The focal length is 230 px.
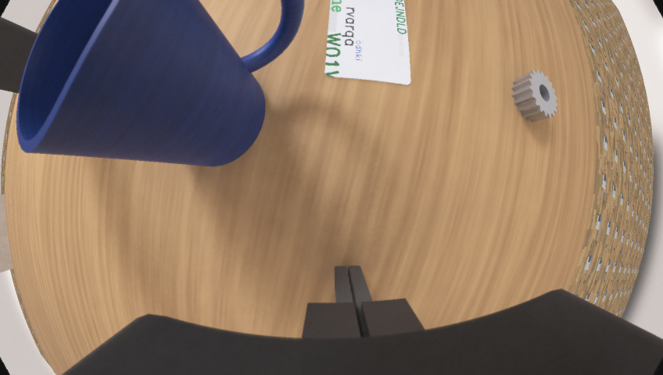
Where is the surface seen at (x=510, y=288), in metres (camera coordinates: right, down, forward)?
(0.149, 0.084, 0.139)

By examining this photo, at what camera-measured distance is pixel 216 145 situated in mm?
94

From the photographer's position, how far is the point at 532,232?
137 mm

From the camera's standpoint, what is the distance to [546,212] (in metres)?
0.137

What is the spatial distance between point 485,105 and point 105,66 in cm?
18.9

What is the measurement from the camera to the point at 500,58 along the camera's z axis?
5.14 inches

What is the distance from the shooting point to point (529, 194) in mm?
136

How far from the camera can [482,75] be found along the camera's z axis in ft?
0.430

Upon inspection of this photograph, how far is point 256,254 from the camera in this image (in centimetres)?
13.3

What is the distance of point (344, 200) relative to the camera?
0.133 m

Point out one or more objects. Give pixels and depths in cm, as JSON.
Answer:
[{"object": "gear", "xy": [532, 98], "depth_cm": 11.2}, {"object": "mug", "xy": [144, 83], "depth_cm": 3.7}, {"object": "card", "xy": [368, 41], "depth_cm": 12.8}]

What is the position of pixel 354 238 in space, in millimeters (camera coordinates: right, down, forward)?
(14, 30, 134)
